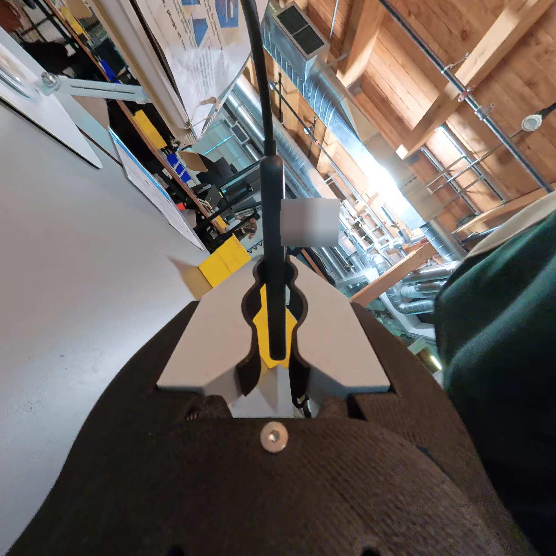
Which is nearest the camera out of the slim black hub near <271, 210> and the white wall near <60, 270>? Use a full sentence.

In this photo, of the slim black hub near <271, 210> and the white wall near <60, 270>, the one closer to the camera is the slim black hub.

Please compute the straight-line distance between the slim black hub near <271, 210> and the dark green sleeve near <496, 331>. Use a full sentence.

The Euclidean distance from the slim black hub near <271, 210> to the dark green sleeve near <496, 331> measures 213 millimeters.

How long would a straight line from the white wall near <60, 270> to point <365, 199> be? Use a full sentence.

The estimated distance from point <365, 199> to the white wall near <60, 270> is 4722 millimeters.

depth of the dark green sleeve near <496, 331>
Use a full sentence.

The z-distance from the camera to the dark green sleeve near <496, 331> is 191 millimeters.

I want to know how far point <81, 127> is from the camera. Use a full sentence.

The estimated depth of point <81, 127> from the camera is 391 millimeters.

